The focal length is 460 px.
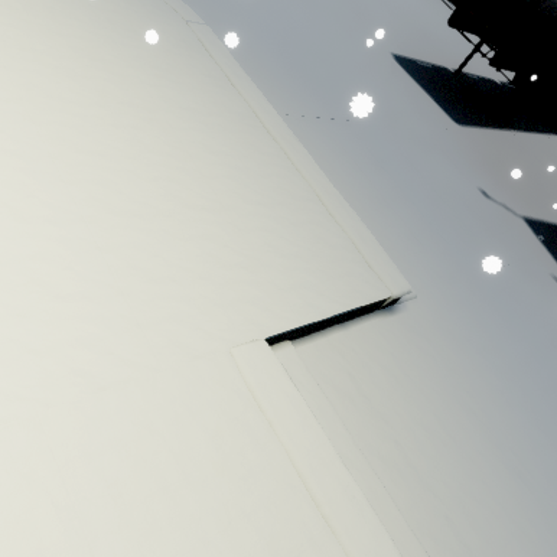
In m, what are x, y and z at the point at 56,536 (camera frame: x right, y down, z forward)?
(-1.00, 1.17, 1.91)

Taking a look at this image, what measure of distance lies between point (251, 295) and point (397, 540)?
1975 mm

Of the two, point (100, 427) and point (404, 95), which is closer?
point (100, 427)

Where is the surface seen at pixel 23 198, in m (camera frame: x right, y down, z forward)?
(-1.71, -0.52, 3.02)

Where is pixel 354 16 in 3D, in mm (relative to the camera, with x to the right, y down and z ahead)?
(1657, -5882, 11307)

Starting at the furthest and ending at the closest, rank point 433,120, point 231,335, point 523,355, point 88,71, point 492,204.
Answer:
point 433,120
point 492,204
point 523,355
point 88,71
point 231,335

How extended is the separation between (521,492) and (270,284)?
2860mm

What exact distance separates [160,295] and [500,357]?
398cm

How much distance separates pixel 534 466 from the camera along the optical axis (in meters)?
4.34

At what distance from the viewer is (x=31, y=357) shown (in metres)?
2.36

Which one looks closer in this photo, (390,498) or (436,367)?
(390,498)

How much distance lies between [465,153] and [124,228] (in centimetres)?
761

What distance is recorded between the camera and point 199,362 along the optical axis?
2.89 m

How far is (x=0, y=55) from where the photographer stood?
381 cm

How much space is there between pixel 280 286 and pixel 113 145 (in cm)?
180

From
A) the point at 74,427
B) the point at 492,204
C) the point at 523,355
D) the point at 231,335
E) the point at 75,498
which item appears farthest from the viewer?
the point at 492,204

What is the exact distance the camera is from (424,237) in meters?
6.19

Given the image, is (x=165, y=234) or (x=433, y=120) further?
(x=433, y=120)

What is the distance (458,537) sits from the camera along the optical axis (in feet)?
11.1

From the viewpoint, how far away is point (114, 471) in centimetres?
221

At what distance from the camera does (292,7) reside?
371 inches

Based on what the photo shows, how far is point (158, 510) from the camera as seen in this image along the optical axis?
220 centimetres

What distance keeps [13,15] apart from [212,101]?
1.95m
